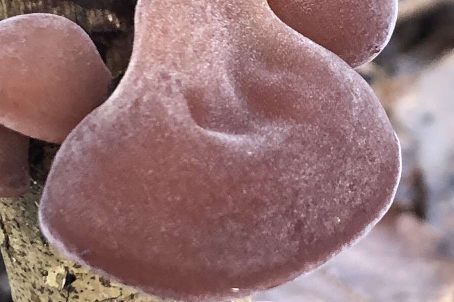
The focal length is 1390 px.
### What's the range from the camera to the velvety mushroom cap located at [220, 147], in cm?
It's about 15.5 cm away.

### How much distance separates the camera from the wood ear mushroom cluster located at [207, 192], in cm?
The wood ear mushroom cluster located at [207, 192] sits about 15.3 cm away.

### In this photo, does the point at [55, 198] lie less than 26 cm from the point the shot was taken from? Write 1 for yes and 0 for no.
1

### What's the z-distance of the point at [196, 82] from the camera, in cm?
Estimated at 15.9 cm.

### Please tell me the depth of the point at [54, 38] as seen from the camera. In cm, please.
Approximately 16.0 cm.

